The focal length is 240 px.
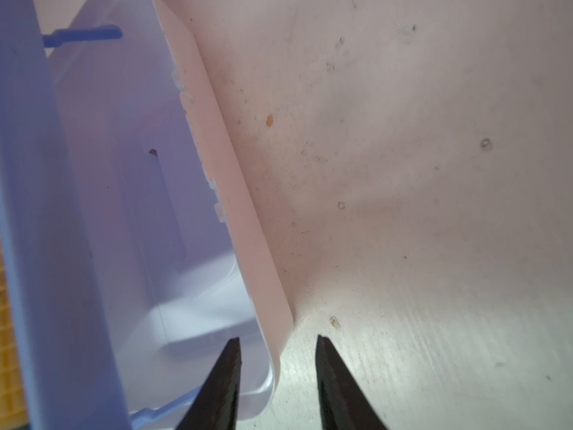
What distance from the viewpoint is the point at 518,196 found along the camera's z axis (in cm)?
12.4

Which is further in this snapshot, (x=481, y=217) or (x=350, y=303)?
(x=350, y=303)

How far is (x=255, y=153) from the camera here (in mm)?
177

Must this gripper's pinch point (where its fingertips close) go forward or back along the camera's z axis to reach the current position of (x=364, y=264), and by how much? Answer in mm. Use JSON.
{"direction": "forward", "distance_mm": 56}

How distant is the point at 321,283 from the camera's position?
16.0 centimetres

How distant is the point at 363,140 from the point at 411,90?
3.5 centimetres

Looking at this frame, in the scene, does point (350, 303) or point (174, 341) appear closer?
point (350, 303)

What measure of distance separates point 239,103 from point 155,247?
0.454ft

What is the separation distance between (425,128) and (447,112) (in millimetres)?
12

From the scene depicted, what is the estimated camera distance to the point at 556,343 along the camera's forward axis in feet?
0.39

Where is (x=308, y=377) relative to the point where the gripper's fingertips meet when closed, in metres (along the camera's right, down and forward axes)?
(0.020, 0.053, 0.069)

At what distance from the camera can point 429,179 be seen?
0.14m

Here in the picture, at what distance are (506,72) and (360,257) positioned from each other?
11.4cm

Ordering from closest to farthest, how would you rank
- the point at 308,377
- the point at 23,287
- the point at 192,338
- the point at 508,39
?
1. the point at 23,287
2. the point at 508,39
3. the point at 308,377
4. the point at 192,338

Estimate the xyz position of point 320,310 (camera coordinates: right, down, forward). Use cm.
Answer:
(2.2, 5.9, 16.0)

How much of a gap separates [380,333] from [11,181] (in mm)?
182

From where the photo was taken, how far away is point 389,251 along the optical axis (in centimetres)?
14.5

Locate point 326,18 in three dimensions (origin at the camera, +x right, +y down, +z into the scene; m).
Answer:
(0.026, -0.120, 0.158)

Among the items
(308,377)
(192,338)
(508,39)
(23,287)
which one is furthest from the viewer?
(192,338)

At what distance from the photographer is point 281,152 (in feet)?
0.56

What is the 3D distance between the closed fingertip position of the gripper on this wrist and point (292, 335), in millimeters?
78

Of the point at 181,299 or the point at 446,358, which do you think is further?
the point at 181,299

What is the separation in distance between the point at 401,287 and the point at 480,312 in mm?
37

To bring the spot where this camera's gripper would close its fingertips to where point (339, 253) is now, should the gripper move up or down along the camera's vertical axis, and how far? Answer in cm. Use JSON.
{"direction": "up", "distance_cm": 2.7}

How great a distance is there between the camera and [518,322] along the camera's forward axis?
124 millimetres

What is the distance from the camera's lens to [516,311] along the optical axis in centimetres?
12.4

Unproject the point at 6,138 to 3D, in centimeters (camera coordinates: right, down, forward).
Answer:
(-9.8, -2.5, 7.8)
